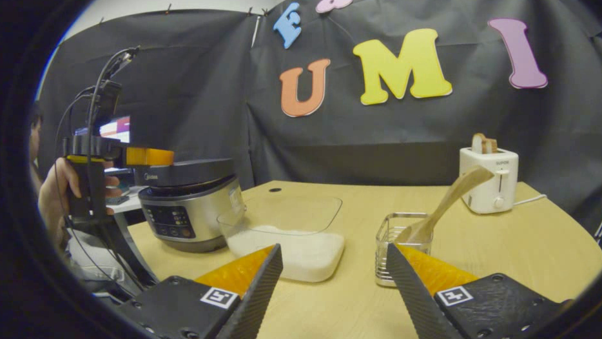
- Depth-wise, how much farther is the point at (340, 232) than the point at (205, 290) in m?
- About 0.400 meters
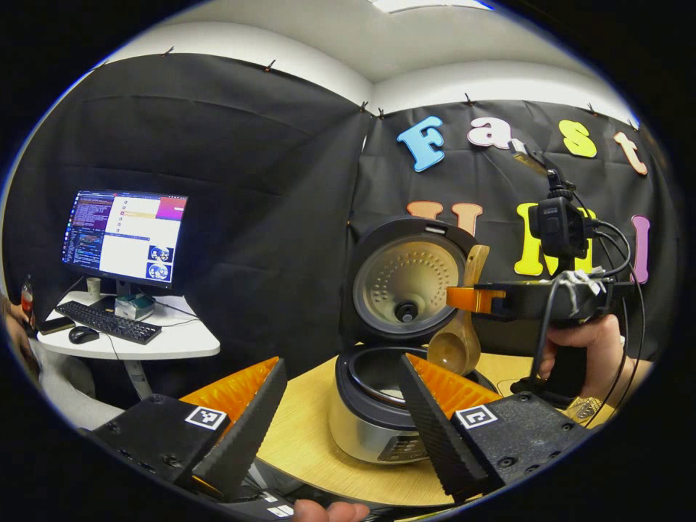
- Depth-wise, how much farther is the point at (341, 284) than the point at (225, 415) in m?
- About 1.001 meters
